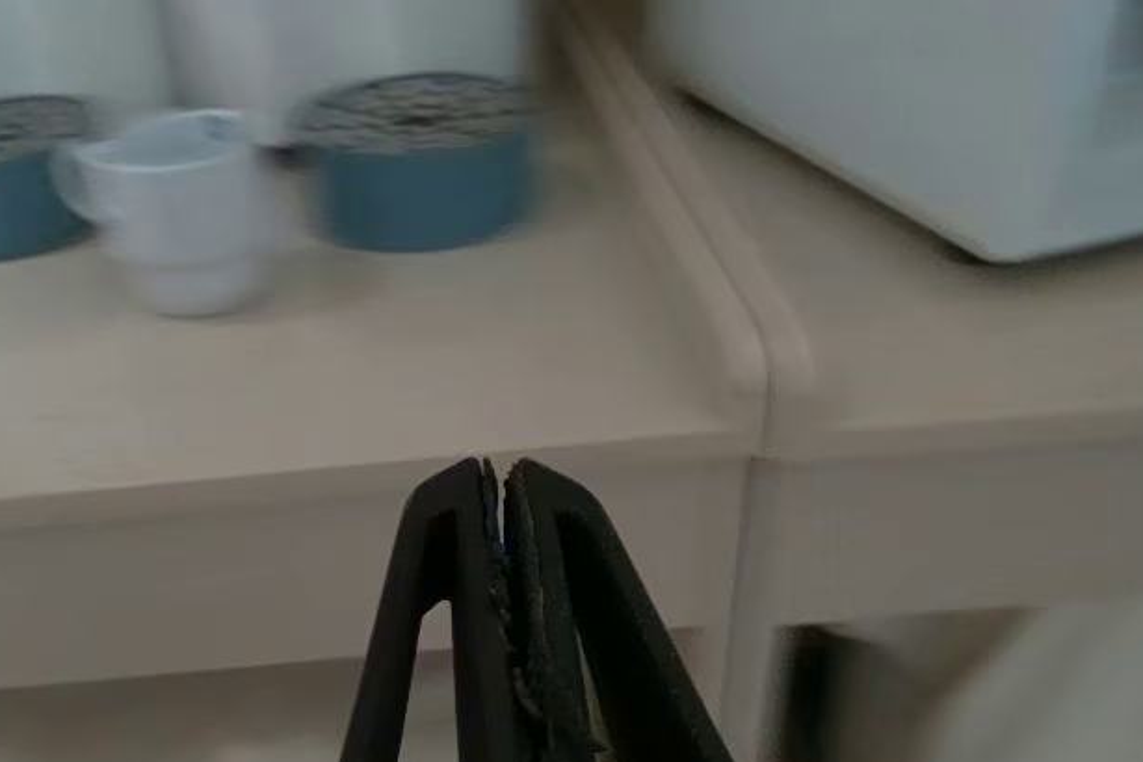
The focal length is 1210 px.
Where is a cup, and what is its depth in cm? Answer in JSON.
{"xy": [166, 181], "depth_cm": 49.9}
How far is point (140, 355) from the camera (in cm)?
51.9
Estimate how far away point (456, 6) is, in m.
0.631
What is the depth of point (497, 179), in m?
0.567
